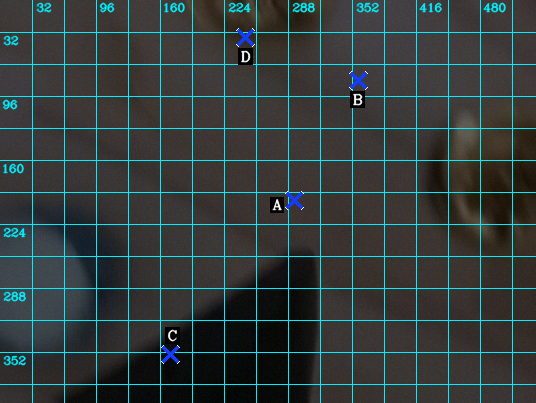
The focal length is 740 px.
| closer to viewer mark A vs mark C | Mark C. |
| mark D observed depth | 12.2 inches. |
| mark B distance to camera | 12.2 inches. |
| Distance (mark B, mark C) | 9.8 inches. |
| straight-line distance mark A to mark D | 2.9 inches. |
